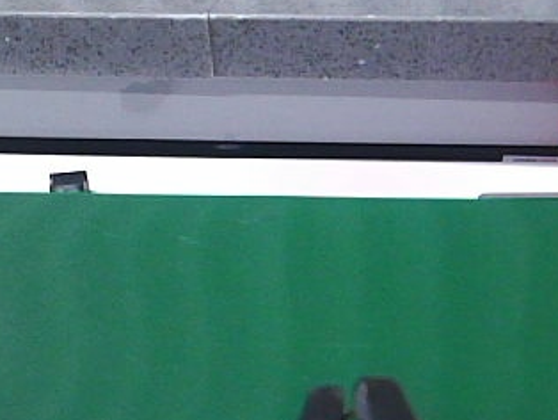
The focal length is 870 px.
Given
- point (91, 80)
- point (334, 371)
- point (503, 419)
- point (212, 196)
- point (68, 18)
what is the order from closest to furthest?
point (503, 419), point (334, 371), point (212, 196), point (68, 18), point (91, 80)

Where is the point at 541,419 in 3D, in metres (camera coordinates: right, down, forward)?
(0.077, 0.061, 0.253)

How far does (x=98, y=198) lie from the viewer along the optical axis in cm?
38.4

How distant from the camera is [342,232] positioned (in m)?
0.350

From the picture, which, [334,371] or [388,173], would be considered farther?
[388,173]

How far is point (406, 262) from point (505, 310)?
4.5 centimetres

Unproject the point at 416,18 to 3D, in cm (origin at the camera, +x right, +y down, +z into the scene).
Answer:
(7.9, -10.9, 49.7)

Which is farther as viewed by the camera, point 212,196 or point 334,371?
point 212,196

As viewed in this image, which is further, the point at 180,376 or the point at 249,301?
the point at 249,301

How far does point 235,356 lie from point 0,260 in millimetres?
113

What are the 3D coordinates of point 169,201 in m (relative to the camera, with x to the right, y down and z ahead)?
(-0.046, -0.003, 0.379)

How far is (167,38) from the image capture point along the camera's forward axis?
52.6 cm

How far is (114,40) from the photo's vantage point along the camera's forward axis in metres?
0.532

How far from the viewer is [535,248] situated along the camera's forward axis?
0.331m

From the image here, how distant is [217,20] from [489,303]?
0.914 ft

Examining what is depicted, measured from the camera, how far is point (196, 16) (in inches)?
20.44

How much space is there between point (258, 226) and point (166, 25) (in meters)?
0.210

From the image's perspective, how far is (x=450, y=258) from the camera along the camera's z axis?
1.078ft

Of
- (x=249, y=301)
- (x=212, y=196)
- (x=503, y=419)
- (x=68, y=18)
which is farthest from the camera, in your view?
(x=68, y=18)

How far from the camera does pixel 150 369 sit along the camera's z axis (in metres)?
0.286

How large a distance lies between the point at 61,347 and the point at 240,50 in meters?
0.269

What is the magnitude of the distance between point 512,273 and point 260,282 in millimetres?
93

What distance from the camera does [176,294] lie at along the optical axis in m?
0.320
